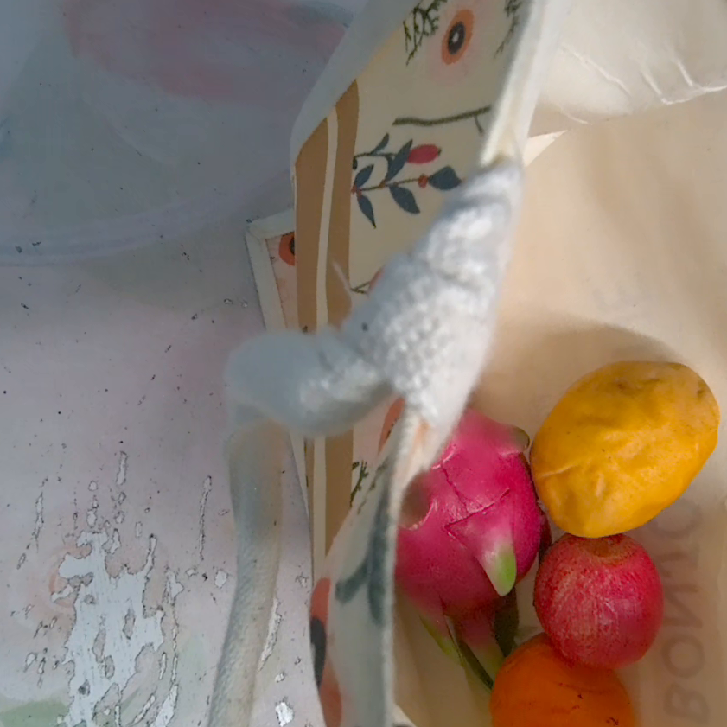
Locate an orange and estimate the distance from the camera (centimeters).
(x=561, y=714), 24.0 cm

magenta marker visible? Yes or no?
No

yellow fruit visible? Yes or no?
Yes

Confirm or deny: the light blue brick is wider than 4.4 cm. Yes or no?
I'd need a view that shows the light blue brick, and this one doesn't.

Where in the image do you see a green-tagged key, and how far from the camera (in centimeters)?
I don't see any green-tagged key in this image.

How far into the scene is the pink dragon fruit, counting from the camera?
24.4 cm

Planning a pinch grasp on the red apple: how wide is it?
5.7 cm

